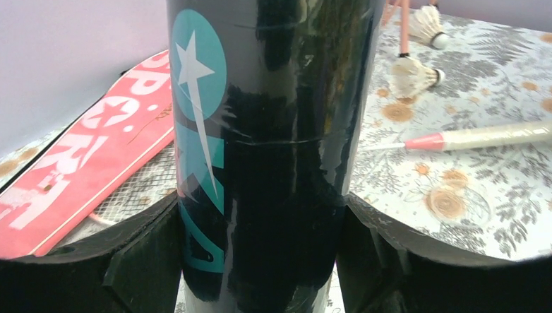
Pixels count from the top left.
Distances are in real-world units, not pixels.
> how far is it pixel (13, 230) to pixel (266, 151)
Close to 44.3cm.
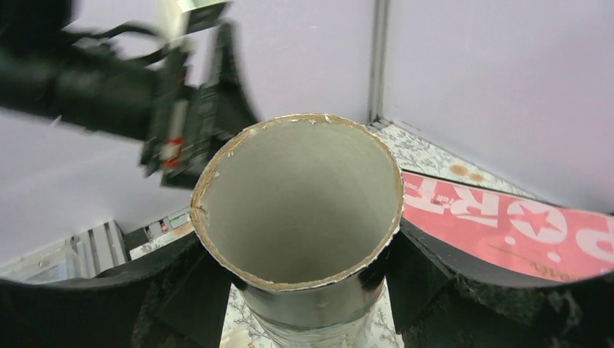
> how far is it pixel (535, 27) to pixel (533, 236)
Close to 35.5cm.
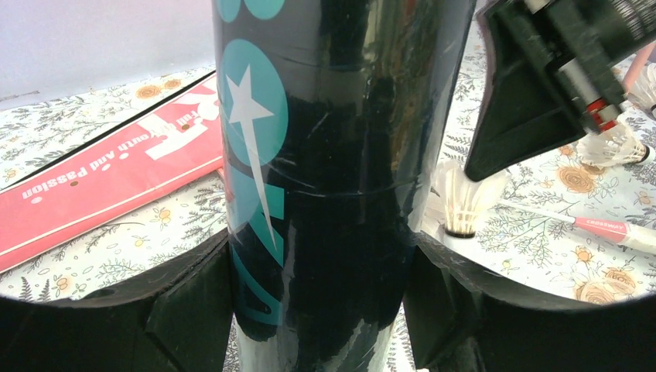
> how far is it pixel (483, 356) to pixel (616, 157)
Close to 50.9cm.
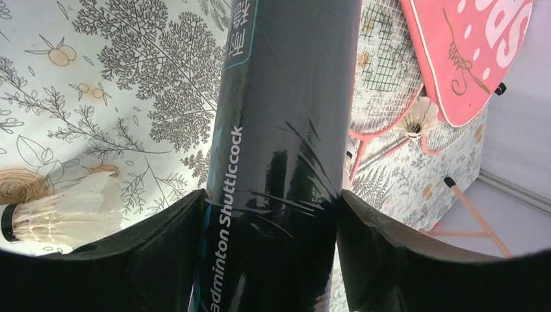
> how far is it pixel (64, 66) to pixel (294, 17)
Close to 16.6cm.
